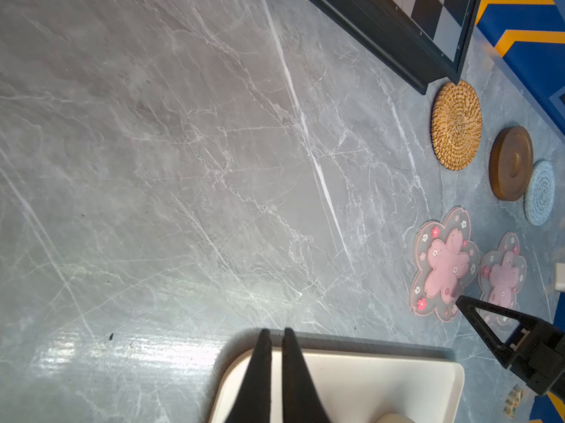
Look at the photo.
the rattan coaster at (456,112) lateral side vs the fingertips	right
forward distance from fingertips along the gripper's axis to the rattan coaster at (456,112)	26.3 centimeters
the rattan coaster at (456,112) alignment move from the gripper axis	right by 23.7 centimeters and up by 5.3 centimeters
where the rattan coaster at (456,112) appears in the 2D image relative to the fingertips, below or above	above
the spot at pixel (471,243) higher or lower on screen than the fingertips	higher
